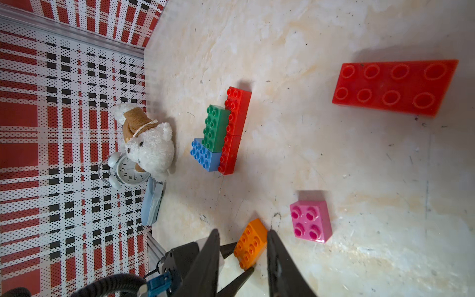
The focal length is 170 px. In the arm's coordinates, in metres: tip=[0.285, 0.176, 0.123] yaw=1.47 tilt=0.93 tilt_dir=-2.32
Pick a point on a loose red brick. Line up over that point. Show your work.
Loose red brick: at (392, 87)
Spot straight below the gripper: (315, 204)
Gap right in the picture: about 0.058 m
Gap up in the picture: about 0.091 m
Picture right, in the arm's axes = (cos(yaw), sin(yaw)) = (cos(1.47), sin(1.47)) = (0.101, 0.995)
Picture up, in the arm's axes = (-sin(yaw), cos(yaw)) = (-0.995, 0.101)
Move = gap right * picture right + gap up * picture up = 0.058 * (0.101, 0.995) + 0.091 * (-0.995, 0.101) = (-0.085, 0.067) m
New position = tip + move = (0.285, 0.176) + (-0.085, 0.067) = (0.200, 0.243) m
Length of the move = sqrt((-0.085)^2 + 0.067^2) = 0.108 m
Lined up to begin with (within 0.02 m)? 0.108 >= 0.02, so no
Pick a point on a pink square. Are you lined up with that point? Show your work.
Pink square: at (310, 221)
Spot straight below the gripper: (315, 204)
Gap right in the picture: about -0.005 m
Gap up in the picture: about -0.015 m
Picture right, in the arm's axes = (cos(yaw), sin(yaw)) = (cos(1.47), sin(1.47)) = (0.101, 0.995)
Picture up, in the arm's axes = (-sin(yaw), cos(yaw)) = (-0.995, 0.101)
Move = gap right * picture right + gap up * picture up = -0.005 * (0.101, 0.995) + (-0.015) * (-0.995, 0.101) = (0.014, -0.006) m
New position = tip + move = (0.285, 0.176) + (0.014, -0.006) = (0.299, 0.170) m
Length of the move = sqrt(0.014^2 + (-0.006)^2) = 0.015 m
Lined up (within 0.02 m)? 0.015 < 0.02, so yes
